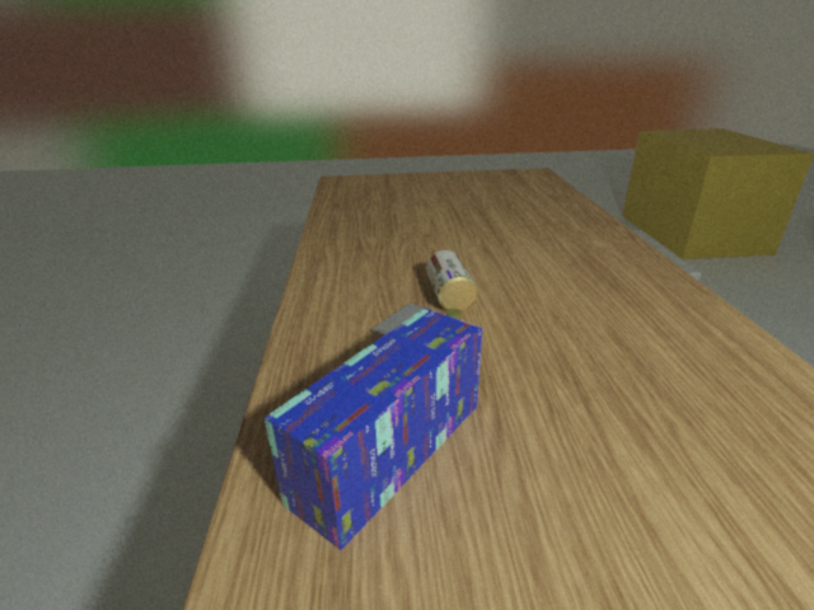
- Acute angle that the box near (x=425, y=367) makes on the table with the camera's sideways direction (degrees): 52
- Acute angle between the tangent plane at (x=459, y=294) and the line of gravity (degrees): 0
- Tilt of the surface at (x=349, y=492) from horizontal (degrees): 90
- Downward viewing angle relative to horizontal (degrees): 29
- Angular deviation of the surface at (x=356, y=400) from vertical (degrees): 90
